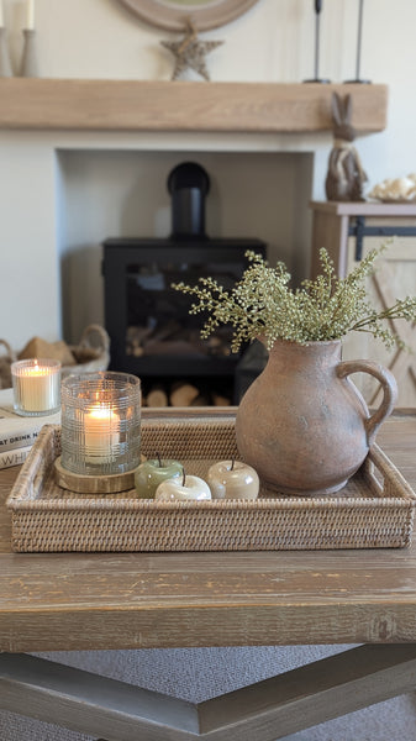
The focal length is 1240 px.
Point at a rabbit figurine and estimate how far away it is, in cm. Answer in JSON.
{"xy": [343, 156], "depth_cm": 343.9}
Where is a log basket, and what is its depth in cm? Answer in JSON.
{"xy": [90, 351], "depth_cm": 343.4}
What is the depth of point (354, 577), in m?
1.84
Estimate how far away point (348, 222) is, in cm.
333.4
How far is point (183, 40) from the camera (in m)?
3.50
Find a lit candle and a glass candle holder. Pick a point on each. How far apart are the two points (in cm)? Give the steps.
Lit candle: pixel (101, 434), depth ≈ 200.7 cm
Glass candle holder: pixel (100, 422), depth ≈ 200.4 cm
Difference across the image ≈ 1.8 cm
Depth difference = 200.7 - 200.4 = 0.3 cm
Straight-line distance = sqrt(difference across the image^2 + depth difference^2) = sqrt(1.8^2 + 0.3^2) = 1.8 cm
